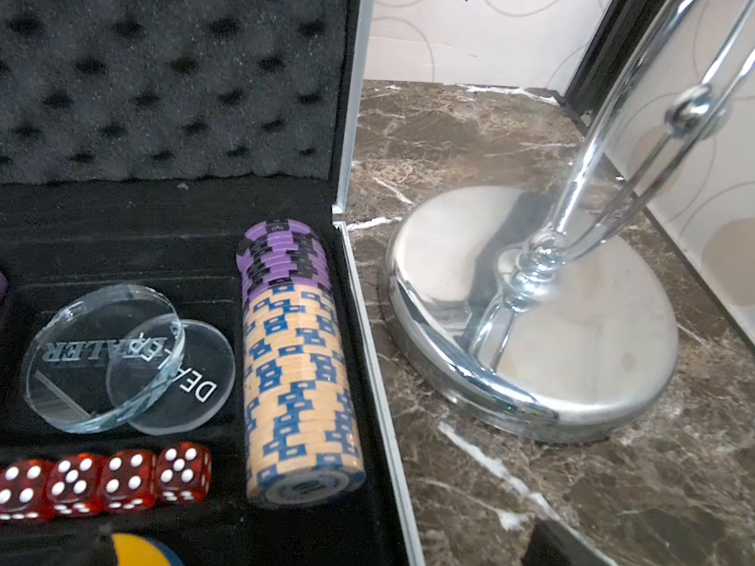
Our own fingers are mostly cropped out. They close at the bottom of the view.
**Question:** gripper has to go right for the dice near <182, 482>? (yes/no)
**Answer:** no

**Question:** What is the depth gap between the gripper fingertips and the dice near <182, 482>, along the approach direction only? (Unit: centimetres)
**Answer:** 4

